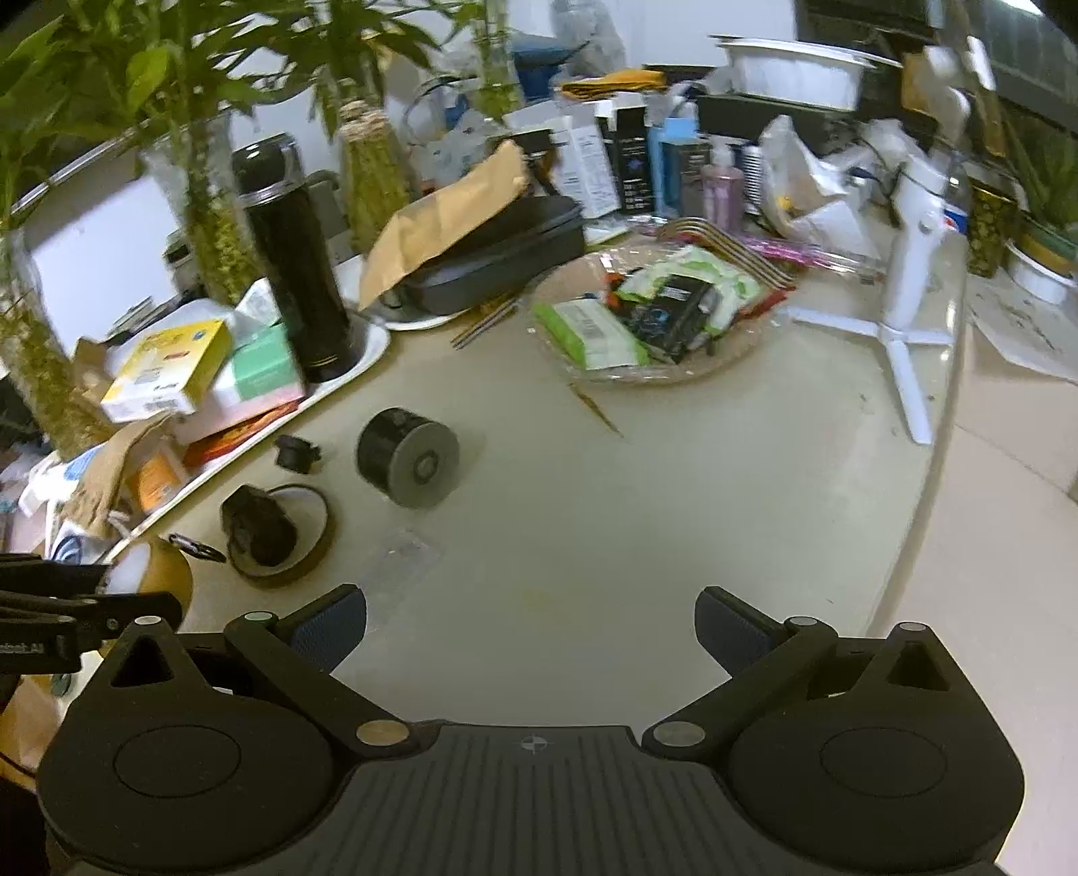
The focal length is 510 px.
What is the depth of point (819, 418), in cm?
33.9
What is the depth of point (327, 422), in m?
0.417
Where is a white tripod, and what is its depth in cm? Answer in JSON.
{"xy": [903, 284], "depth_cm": 31.7}
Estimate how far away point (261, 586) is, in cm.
30.0
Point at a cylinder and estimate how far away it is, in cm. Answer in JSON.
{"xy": [407, 454], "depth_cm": 29.9}
